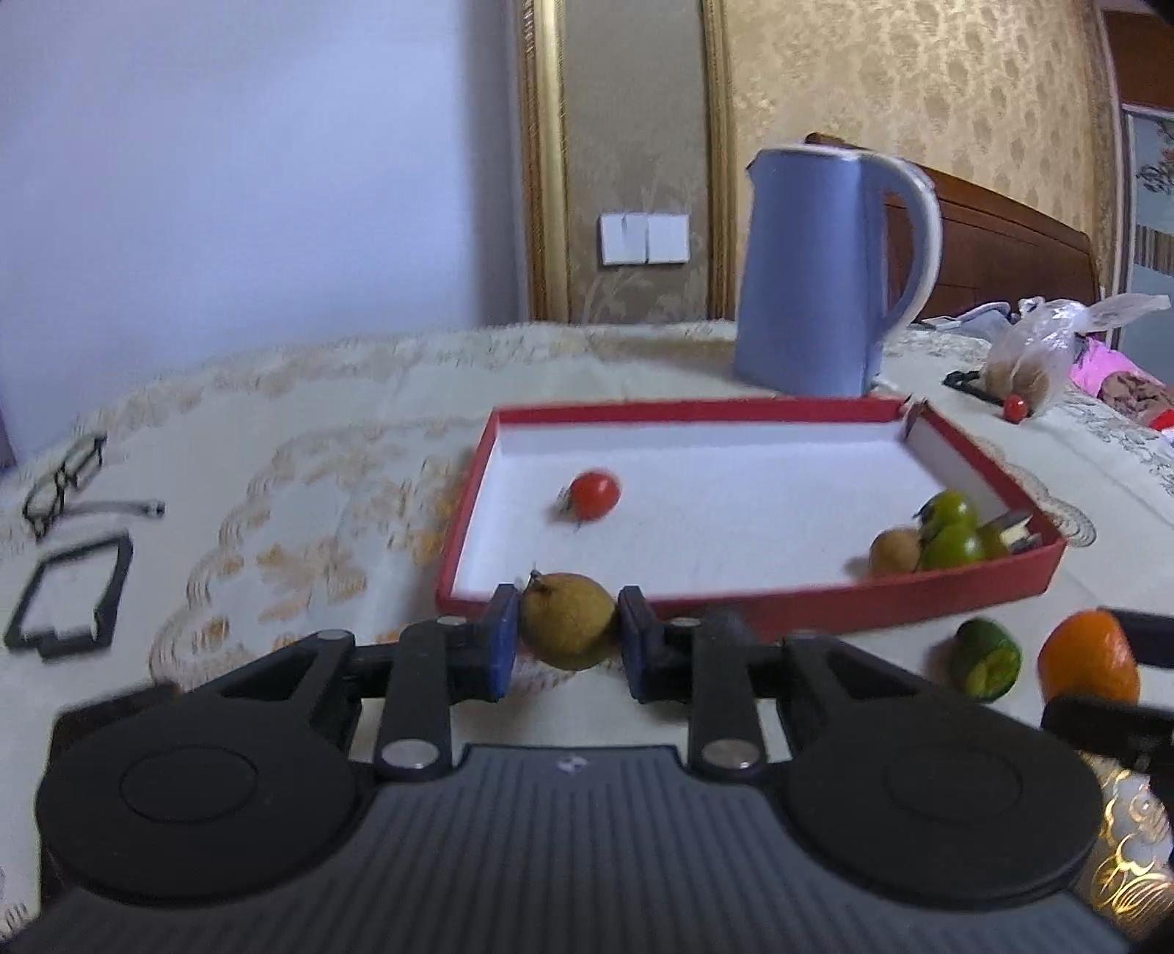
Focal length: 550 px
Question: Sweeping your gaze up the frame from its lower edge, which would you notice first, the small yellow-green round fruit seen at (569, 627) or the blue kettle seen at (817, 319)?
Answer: The small yellow-green round fruit

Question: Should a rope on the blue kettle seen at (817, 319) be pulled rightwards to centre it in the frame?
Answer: No

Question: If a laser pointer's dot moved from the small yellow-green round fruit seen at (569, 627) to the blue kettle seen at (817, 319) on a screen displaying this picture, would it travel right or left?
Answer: Right

